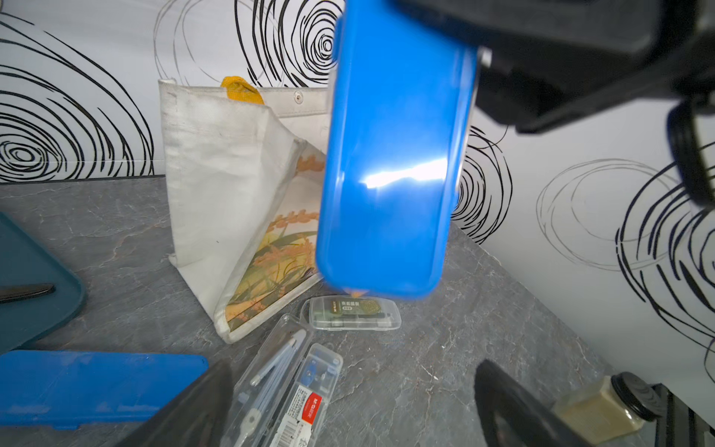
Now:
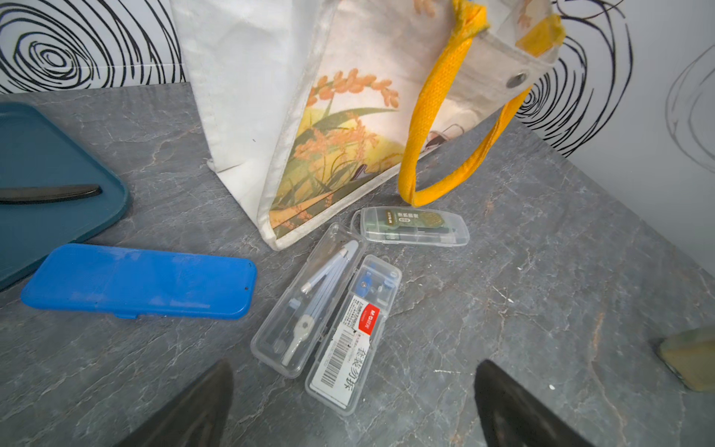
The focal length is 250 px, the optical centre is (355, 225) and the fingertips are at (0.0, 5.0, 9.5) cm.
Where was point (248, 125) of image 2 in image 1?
[214, 231]
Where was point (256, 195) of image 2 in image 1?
[215, 291]
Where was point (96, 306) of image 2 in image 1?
[34, 419]
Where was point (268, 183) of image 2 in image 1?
[228, 286]
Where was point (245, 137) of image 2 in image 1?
[210, 239]
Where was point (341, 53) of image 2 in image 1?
[294, 201]
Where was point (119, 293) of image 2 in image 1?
[62, 402]
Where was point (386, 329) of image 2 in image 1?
[328, 416]
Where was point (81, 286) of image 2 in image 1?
[20, 397]
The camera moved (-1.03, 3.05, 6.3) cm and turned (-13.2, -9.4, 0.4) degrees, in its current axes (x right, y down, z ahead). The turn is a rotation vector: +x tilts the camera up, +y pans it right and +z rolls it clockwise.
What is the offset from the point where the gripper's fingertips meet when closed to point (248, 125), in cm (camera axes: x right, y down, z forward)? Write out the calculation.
Same point in image 1: (214, 231)
Lens distortion: small, but non-square pixels can throw off triangulation
Depth by eye ≈ 24.5 cm
Right of the camera ≈ -10.5 cm
Down from the camera ≈ -9.2 cm
Offset = (right, down, depth) − fingertips = (-10.5, -9.2, 24.5) − (0.0, 5.0, 9.5) = (-10.5, -14.2, 15.0) cm
Between the fingers? no
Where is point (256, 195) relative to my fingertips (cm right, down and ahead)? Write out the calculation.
Same point in image 1: (215, 291)
Lens distortion: small, but non-square pixels can throw off triangulation
Depth by eye ≈ 27.6 cm
Right of the camera = (x − centre x) × depth ÷ focal length = (256 − 355) × 27.6 ÷ 250 = -10.9 cm
Down from the camera = (y − centre y) × depth ÷ focal length = (195 − 225) × 27.6 ÷ 250 = -3.3 cm
Offset = (right, down, depth) − fingertips = (-10.9, -3.3, 27.6) − (0.0, 5.0, 9.5) = (-10.9, -8.3, 18.1) cm
Between the fingers? no
